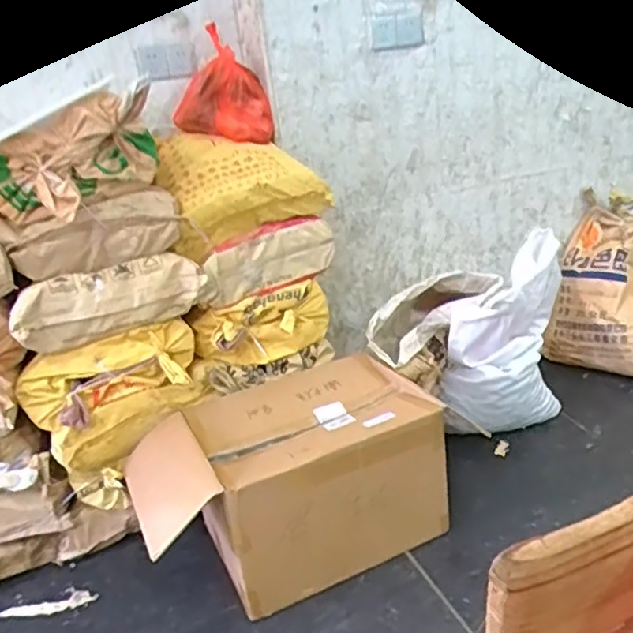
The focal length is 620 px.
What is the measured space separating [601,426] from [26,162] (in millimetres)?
1827

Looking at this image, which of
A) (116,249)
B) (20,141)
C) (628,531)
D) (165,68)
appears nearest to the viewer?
(628,531)

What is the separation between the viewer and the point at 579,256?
2.233 meters

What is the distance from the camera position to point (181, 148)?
168.0 cm

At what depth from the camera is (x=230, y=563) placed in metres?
1.367

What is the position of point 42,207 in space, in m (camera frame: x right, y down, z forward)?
(-0.584, -0.231, 1.330)

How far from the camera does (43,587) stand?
1700 millimetres

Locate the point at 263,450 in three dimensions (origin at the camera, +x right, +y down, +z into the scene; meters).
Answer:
(-0.128, 0.320, 1.496)

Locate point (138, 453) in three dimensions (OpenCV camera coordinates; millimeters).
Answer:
(-450, 346, 1581)

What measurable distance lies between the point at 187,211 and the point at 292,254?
0.295m

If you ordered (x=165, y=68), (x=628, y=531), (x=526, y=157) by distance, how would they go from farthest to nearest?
(x=526, y=157), (x=165, y=68), (x=628, y=531)

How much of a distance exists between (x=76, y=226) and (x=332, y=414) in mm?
760

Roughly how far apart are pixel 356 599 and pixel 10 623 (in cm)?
87.0

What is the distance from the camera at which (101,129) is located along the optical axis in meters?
1.256

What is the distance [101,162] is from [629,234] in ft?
6.028

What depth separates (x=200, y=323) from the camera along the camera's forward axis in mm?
1620

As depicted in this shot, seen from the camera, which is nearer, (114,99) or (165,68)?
(114,99)

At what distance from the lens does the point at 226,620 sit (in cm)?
146.6

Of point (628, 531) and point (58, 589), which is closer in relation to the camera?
point (628, 531)

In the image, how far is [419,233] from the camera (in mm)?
2120

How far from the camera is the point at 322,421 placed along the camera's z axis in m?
1.581

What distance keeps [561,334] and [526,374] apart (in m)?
0.510
